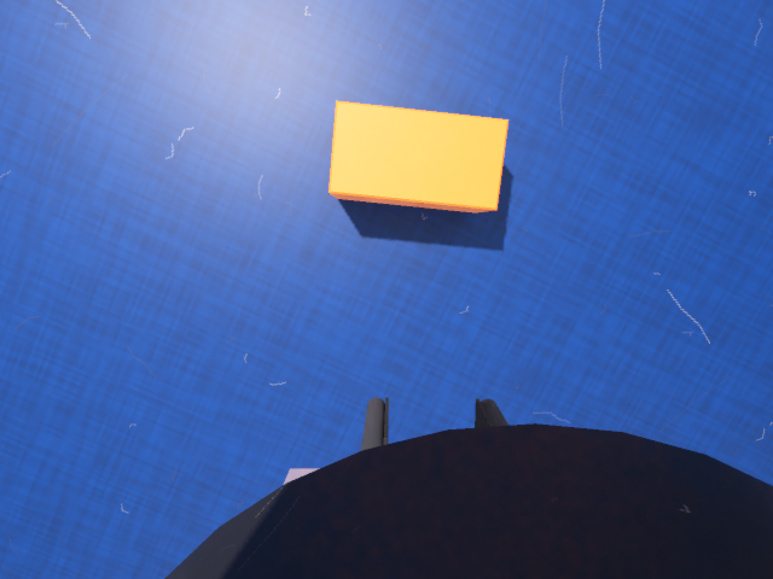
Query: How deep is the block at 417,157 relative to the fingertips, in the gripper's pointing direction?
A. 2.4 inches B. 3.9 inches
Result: B
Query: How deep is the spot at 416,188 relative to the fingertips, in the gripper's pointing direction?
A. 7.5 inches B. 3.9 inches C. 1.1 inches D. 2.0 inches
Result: B
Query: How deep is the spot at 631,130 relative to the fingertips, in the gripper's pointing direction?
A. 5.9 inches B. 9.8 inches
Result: A
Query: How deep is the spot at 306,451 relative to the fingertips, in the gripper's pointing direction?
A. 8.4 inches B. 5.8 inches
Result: B
